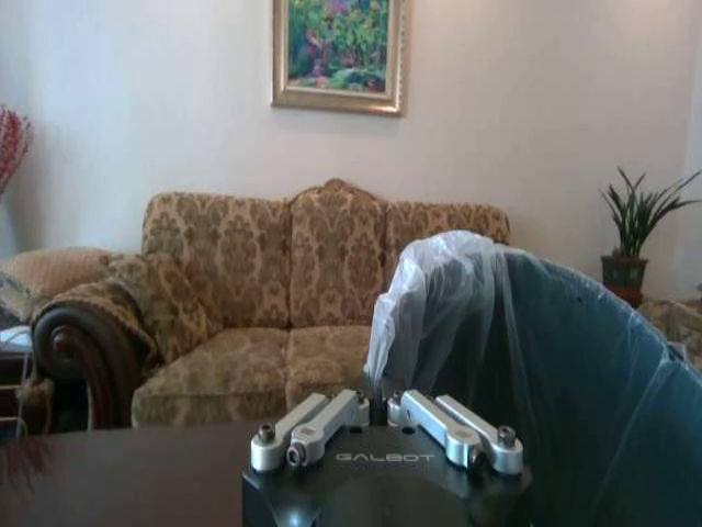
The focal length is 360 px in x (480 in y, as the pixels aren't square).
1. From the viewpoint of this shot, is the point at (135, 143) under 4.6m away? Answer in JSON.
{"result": true}
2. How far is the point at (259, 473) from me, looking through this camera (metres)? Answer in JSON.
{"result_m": 0.130}
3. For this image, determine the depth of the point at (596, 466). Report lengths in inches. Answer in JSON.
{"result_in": 9.6}
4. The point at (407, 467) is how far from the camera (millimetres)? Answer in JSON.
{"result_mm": 129}
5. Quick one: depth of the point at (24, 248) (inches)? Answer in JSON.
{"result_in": 75.9}
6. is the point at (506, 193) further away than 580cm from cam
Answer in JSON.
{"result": false}
